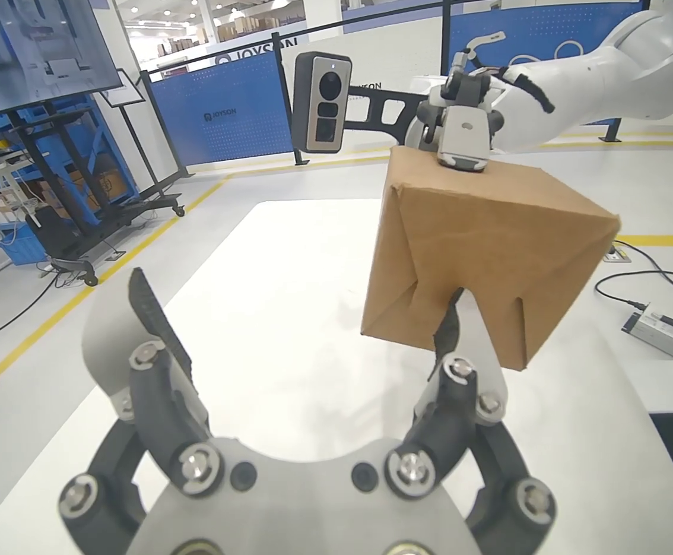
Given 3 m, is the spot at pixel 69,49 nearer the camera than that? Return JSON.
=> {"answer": true}
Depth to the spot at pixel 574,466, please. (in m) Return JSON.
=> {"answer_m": 0.237}
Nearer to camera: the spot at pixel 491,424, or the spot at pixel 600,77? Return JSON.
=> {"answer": "spot at pixel 491,424"}
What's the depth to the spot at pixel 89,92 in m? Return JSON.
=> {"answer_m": 1.736}
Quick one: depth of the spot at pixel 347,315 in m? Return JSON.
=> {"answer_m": 0.397}
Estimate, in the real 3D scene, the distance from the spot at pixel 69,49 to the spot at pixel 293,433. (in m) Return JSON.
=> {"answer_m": 2.741}
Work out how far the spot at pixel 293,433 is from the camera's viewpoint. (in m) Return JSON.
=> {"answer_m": 0.272}
